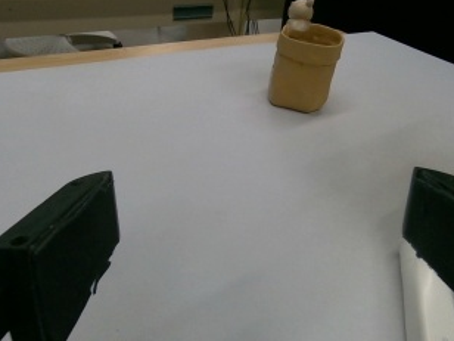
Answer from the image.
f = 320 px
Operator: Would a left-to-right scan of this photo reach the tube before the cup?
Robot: no
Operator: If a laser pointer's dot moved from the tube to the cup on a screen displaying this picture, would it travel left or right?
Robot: left
